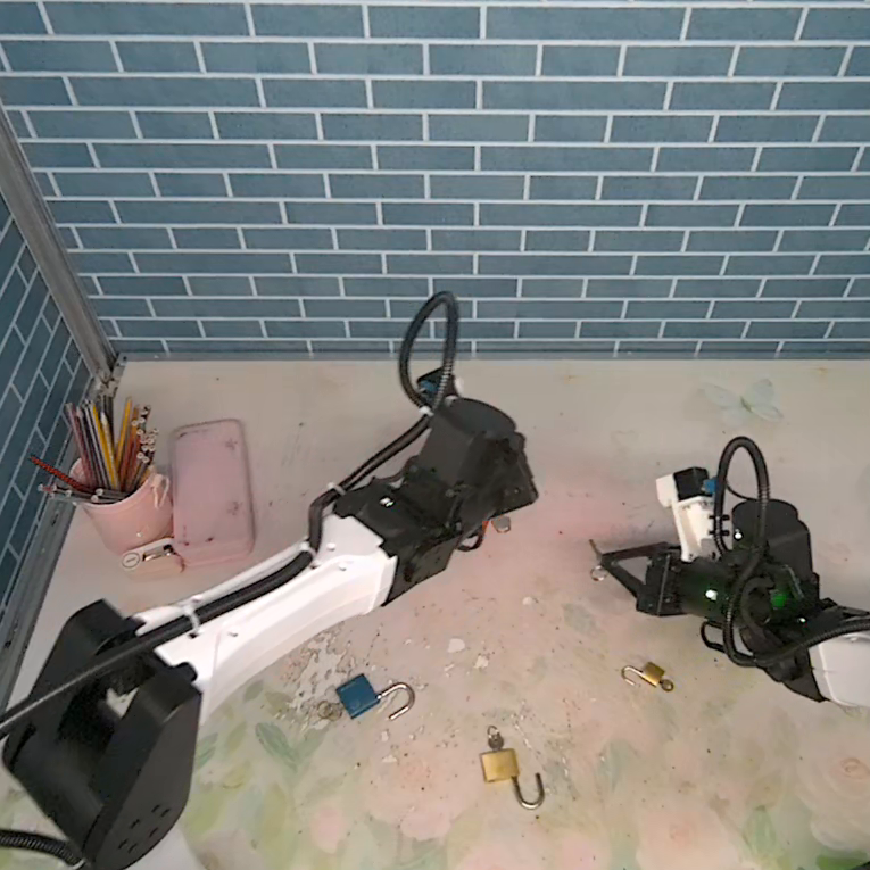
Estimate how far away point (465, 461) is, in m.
0.645
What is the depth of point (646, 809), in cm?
83.9
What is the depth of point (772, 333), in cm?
124.3
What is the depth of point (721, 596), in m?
0.781
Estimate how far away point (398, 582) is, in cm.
61.8
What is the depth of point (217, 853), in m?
0.809
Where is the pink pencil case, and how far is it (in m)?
(208, 457), 1.100 m
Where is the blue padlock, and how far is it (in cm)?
(357, 696), 89.4 cm
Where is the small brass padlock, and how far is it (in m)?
(649, 672), 0.926 m
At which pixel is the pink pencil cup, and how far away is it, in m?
(141, 518), 0.985 m
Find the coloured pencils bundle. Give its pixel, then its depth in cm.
(112, 452), 97.1 cm
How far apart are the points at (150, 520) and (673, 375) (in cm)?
74.6
